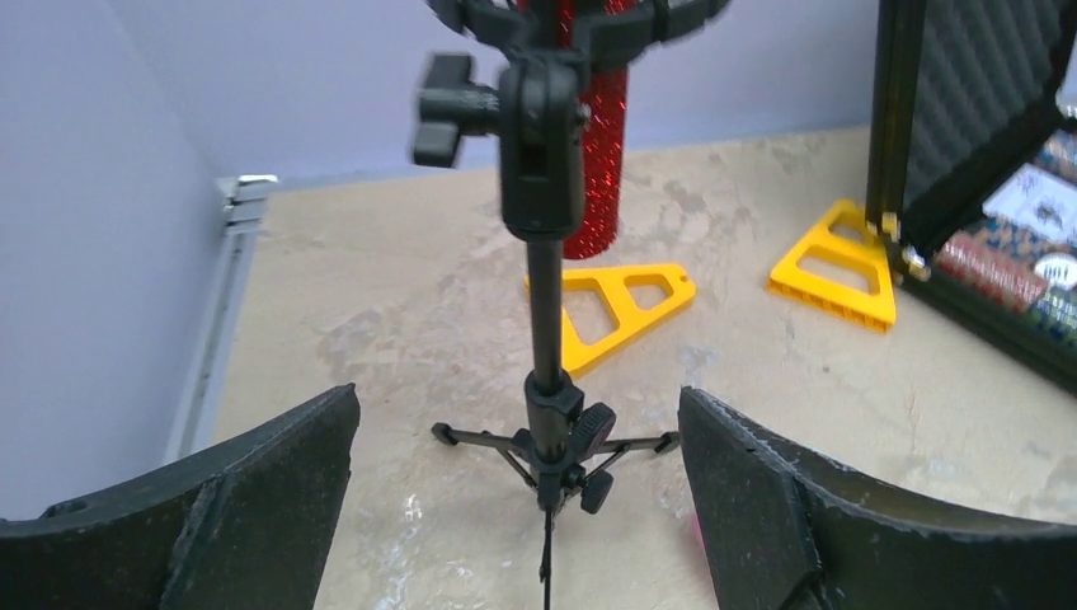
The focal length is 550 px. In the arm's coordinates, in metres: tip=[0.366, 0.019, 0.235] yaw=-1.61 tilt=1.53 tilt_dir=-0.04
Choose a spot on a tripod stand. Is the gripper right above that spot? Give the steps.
Tripod stand: pixel (528, 111)
Spot straight below the gripper: (542, 560)
Error right in the image: about 0.007 m (as if seen from straight overhead; perspective puts the point's pixel left of the landing spot)
Error up in the image: about 0.024 m
Image right, in the arm's axes = (cos(yaw), sin(yaw)) = (cos(-1.61), sin(-1.61)) = (-0.039, -0.999)
Image up, in the arm's axes = (-sin(yaw), cos(yaw)) = (0.999, -0.039)
Move = error right * image right + error up * image up = 0.007 * (-0.039, -0.999) + 0.024 * (0.999, -0.039) = (0.024, -0.008) m
Goal = tip + move = (0.366, 0.019) + (0.024, -0.008) = (0.390, 0.011) m
Length of the move = sqrt(0.024^2 + (-0.008)^2) = 0.025 m
Lined up (within 0.02 m)? 0.025 >= 0.02, so no
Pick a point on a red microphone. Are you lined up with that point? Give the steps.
Red microphone: pixel (607, 94)
Spot straight below the gripper: (542, 560)
Error right in the image: about 0.030 m
Error up in the image: about 0.101 m
Image right, in the arm's axes = (cos(yaw), sin(yaw)) = (cos(-1.61), sin(-1.61)) = (-0.039, -0.999)
Image up, in the arm's axes = (-sin(yaw), cos(yaw)) = (0.999, -0.039)
Move = error right * image right + error up * image up = 0.030 * (-0.039, -0.999) + 0.101 * (0.999, -0.039) = (0.100, -0.034) m
Goal = tip + move = (0.366, 0.019) + (0.100, -0.034) = (0.466, -0.015) m
Length of the move = sqrt(0.100^2 + (-0.034)^2) = 0.106 m
Lined up (within 0.02 m)? 0.106 >= 0.02, so no
